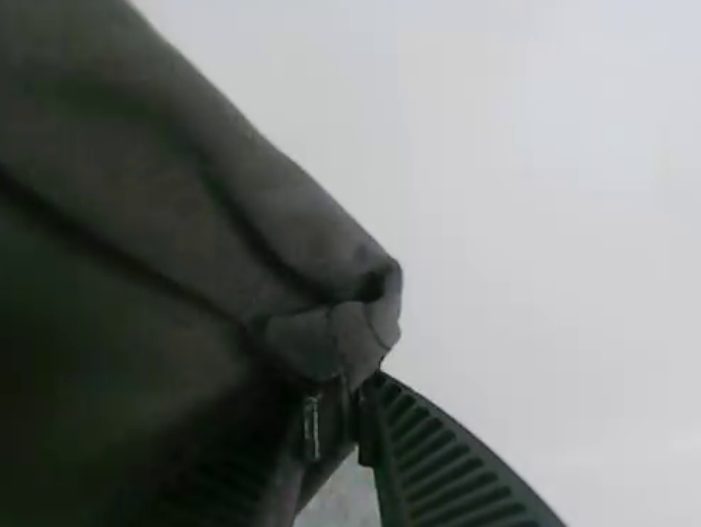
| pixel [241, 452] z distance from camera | 10 cm |
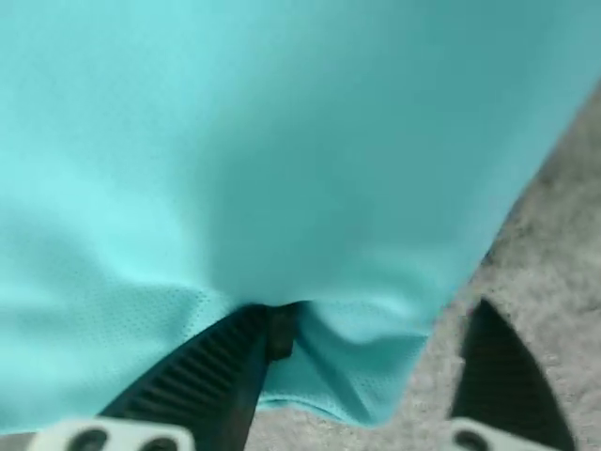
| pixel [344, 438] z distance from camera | 17 cm |
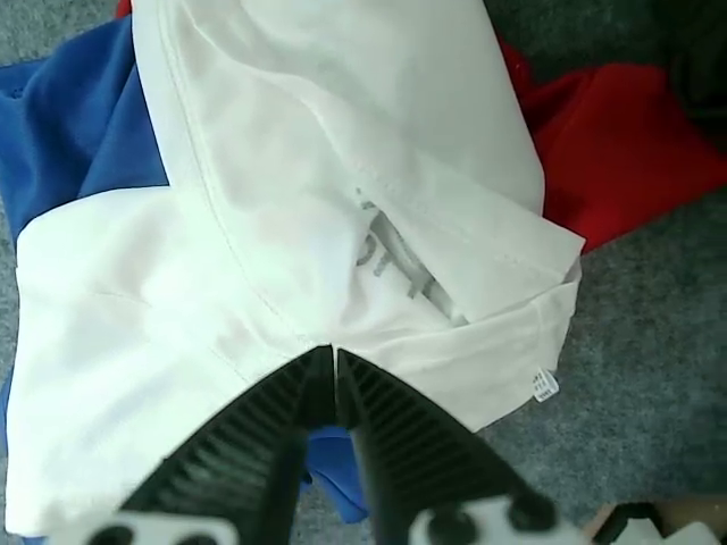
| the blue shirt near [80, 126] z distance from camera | 19 cm |
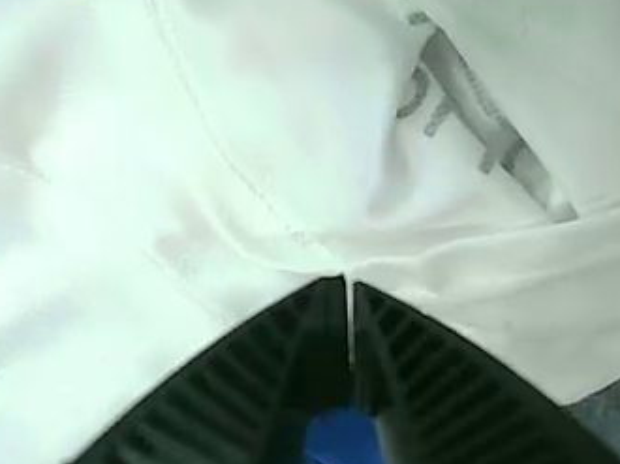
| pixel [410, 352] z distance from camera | 11 cm |
